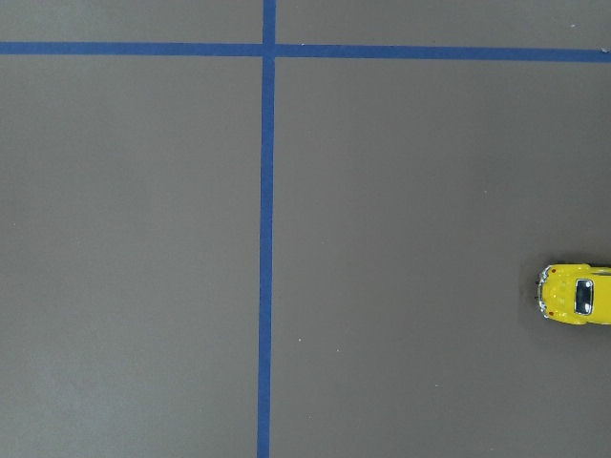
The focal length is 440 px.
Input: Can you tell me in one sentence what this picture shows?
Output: A yellow toy car, partly cut off by the right edge, sits on a dull grey surface marked with two crossing blue lines.
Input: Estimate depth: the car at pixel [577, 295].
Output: Approximately 12.8 inches.
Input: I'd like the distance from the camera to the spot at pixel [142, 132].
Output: Approximately 14.0 inches.
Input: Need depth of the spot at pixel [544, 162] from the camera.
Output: Approximately 13.9 inches.
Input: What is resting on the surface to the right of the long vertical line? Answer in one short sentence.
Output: A small yellow car is resting to the right of the vertical line.
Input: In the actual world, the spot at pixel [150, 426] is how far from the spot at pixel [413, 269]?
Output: Approximately 10.0 inches.
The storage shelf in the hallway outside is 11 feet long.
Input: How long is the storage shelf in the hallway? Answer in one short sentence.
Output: The storage shelf is 11 feet long.
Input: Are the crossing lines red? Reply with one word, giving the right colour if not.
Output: Blue
